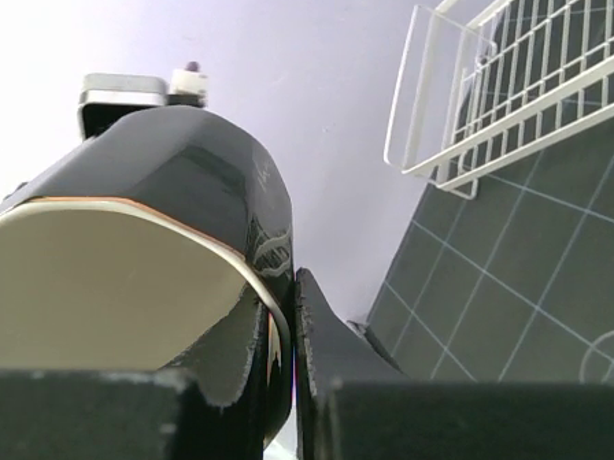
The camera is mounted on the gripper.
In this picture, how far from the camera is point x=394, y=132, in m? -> 0.851 metres.
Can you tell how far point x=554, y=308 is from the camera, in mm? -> 533 millimetres.
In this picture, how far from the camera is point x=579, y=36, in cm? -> 59.9 centimetres.
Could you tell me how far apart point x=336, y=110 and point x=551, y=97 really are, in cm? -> 39.6 centimetres.
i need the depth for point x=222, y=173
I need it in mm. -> 139 millimetres.
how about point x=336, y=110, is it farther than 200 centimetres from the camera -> No.
